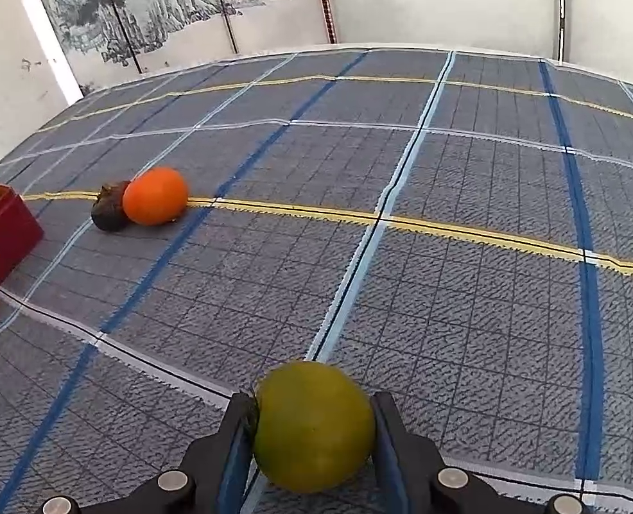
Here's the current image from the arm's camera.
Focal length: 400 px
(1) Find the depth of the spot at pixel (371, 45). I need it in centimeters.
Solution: Estimated at 46.9 centimeters.
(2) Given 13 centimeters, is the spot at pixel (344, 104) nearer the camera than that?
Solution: No
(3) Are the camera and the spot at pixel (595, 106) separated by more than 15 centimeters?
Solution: Yes
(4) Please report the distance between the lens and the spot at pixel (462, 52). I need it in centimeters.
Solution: About 40.1 centimeters.
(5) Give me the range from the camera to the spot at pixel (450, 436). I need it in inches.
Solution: That's 4.4 inches.
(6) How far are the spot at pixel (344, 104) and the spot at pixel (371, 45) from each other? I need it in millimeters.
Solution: I'd say 222 millimeters.
